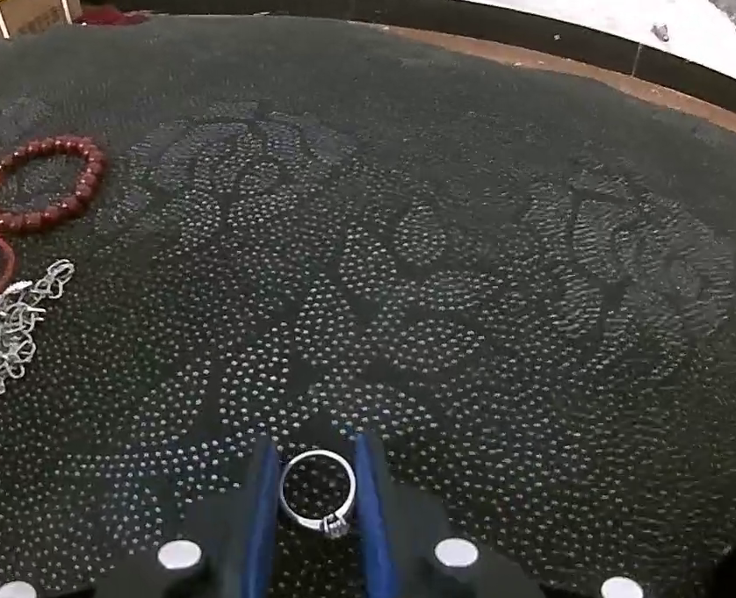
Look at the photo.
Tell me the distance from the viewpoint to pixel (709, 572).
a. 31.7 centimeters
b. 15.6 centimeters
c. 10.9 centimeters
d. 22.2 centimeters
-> c
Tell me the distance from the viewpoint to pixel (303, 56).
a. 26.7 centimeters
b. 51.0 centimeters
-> a
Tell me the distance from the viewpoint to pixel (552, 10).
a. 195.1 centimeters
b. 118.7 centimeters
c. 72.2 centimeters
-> b
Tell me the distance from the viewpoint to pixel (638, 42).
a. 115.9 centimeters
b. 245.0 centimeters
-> a
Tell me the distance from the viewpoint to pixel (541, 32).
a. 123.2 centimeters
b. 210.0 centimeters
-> a
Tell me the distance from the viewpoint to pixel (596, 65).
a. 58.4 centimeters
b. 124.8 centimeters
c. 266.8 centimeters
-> b
